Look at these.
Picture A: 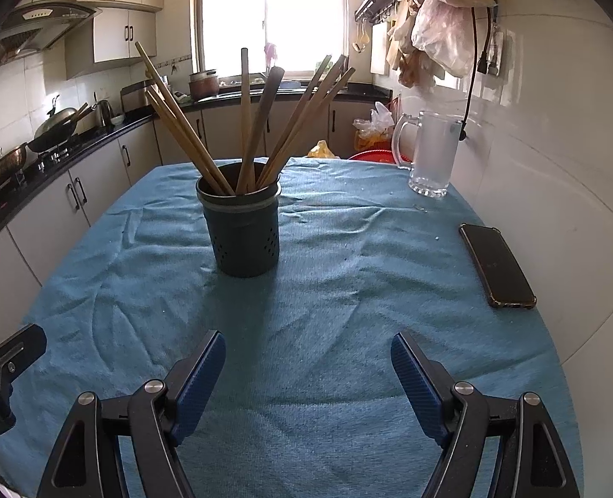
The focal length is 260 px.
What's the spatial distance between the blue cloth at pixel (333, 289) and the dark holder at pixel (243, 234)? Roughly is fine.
4 in
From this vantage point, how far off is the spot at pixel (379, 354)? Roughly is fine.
8 in
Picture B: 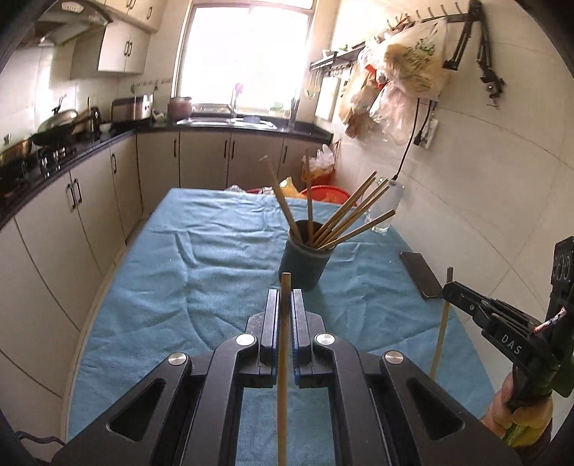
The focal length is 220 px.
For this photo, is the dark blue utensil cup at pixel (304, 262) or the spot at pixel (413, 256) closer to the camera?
The dark blue utensil cup at pixel (304, 262)
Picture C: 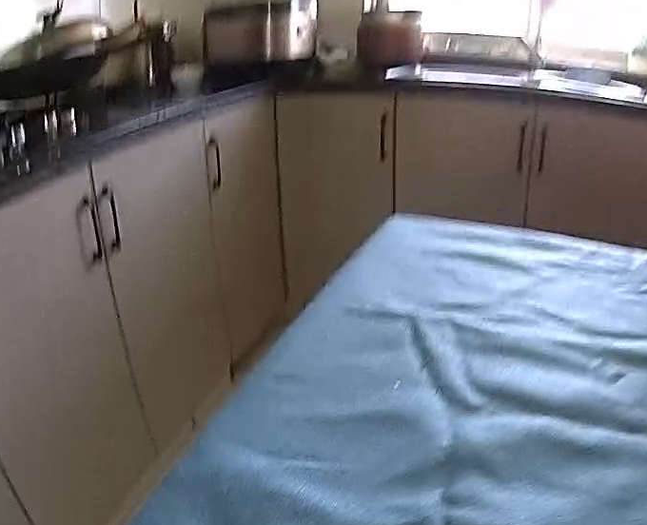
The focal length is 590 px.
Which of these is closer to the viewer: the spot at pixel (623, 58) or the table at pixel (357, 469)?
The table at pixel (357, 469)
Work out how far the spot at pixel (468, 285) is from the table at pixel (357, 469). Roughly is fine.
10 in
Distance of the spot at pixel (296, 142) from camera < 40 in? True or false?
False
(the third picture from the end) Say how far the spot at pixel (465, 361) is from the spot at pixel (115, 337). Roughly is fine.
13 in
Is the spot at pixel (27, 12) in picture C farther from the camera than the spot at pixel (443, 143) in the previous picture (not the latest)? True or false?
True
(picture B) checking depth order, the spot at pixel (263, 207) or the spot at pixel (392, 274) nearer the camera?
The spot at pixel (392, 274)
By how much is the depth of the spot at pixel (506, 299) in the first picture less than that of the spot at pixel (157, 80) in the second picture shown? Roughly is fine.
44 in
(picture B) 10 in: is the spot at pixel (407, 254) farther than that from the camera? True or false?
True
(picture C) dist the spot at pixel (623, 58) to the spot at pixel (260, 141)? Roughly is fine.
50 in
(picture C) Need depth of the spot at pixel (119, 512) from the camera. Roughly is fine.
45 in
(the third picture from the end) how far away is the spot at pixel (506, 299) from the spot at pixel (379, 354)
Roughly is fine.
7 in
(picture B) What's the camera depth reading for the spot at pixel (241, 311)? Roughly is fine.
13 in
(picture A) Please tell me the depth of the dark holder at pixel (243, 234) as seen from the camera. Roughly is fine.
9 in
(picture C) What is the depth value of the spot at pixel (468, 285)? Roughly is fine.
19 in
